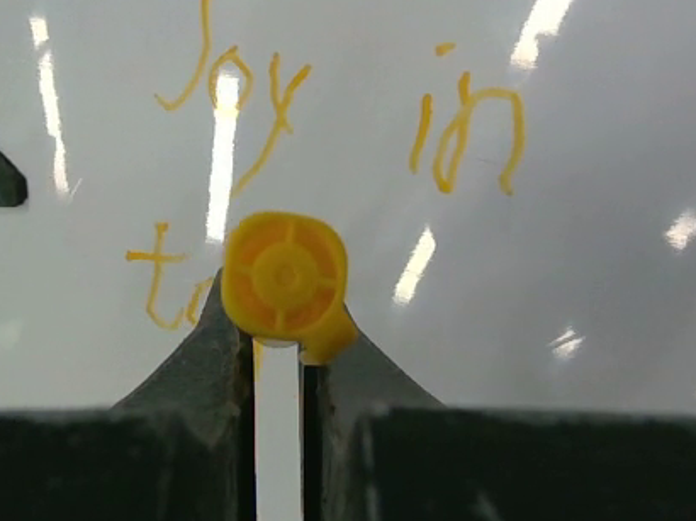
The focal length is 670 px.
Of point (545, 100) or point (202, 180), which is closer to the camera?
point (545, 100)

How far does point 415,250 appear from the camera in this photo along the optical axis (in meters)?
0.217

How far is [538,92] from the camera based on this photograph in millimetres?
193

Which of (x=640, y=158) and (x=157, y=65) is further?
(x=157, y=65)

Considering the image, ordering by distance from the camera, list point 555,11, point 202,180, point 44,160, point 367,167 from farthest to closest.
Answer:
1. point 44,160
2. point 202,180
3. point 367,167
4. point 555,11

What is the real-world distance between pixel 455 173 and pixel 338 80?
48mm

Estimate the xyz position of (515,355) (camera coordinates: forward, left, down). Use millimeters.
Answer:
(216, -52, 29)

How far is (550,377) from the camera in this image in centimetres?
21.4

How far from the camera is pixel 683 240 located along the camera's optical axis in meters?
0.192

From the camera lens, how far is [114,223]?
254 millimetres

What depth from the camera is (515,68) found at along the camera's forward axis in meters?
0.193

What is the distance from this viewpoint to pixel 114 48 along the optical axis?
0.764ft

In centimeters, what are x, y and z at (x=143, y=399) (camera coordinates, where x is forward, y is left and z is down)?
(9.0, 2.8, 1.9)

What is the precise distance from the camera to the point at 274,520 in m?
0.264

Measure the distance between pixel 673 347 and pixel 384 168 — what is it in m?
0.098

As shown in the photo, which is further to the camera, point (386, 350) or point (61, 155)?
point (61, 155)

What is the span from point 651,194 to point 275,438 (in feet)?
0.508

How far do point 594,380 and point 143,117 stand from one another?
0.578 feet

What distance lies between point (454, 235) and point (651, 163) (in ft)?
0.193

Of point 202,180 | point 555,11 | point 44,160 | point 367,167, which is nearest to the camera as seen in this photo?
point 555,11

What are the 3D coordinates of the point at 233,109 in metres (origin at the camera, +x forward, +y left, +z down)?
(0.224, 0.040, -0.052)

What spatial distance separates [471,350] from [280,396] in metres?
0.074

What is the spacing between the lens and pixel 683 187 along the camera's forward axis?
18.8 cm
